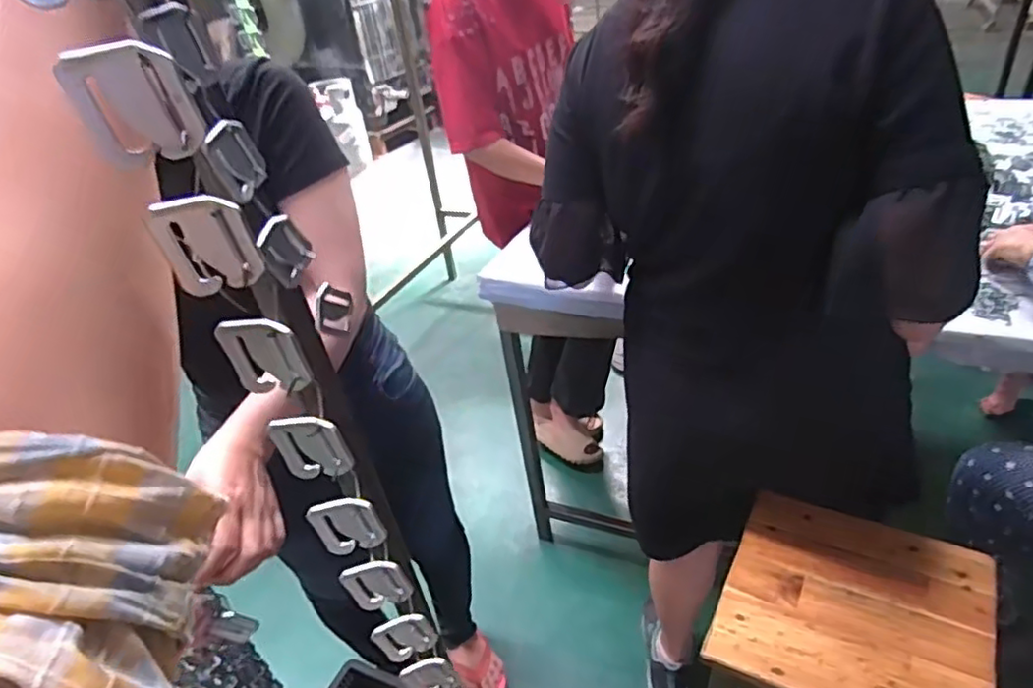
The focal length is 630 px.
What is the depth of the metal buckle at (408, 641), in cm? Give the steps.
Opposite edges: (379, 648), (432, 626)
Real size ≈ 3.9 cm
Size in the image = √((432 − 379)² + (648 − 626)²) = 57 px
Depth = focal length × real size / size in the image = 630 × 3.9 / 57 = 43.1 cm
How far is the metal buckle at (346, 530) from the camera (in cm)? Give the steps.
Opposite edges: (305, 515), (387, 536)
Real size ≈ 4.7 cm
Size in the image = √((387 − 305)² + (536 − 515)²) = 85 px
Depth = focal length × real size / size in the image = 630 × 4.7 / 85 = 34.8 cm
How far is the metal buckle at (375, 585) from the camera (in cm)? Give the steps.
Opposite edges: (350, 594), (405, 575)
Real size ≈ 3.6 cm
Size in the image = √((405 − 350)² + (594 − 575)²) = 58 px
Depth = focal length × real size / size in the image = 630 × 3.6 / 58 = 39.1 cm
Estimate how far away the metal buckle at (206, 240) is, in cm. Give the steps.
Opposite edges: (171, 200), (213, 294)
Real size ≈ 4.1 cm
Size in the image = √((213 − 171)² + (294 − 200)²) = 103 px
Depth = focal length × real size / size in the image = 630 × 4.1 / 103 = 25.1 cm
